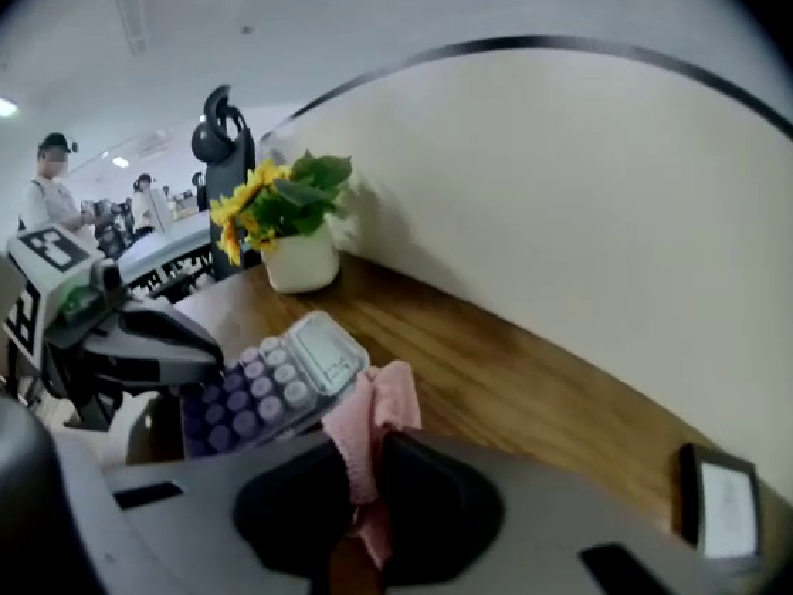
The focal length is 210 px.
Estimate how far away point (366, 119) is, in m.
0.228
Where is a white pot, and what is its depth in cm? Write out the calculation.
Pixel: (301, 261)
Edges: (268, 273), (335, 251)
Size in pixels = √((335 - 268)² + (273 - 251)²) = 71 px
True size ≈ 9.9 cm
Distance = focal length × true size / size in pixels = 210 × 9.9 / 71 = 29.3 cm
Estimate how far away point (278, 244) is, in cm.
25.0
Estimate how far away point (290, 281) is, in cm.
27.9
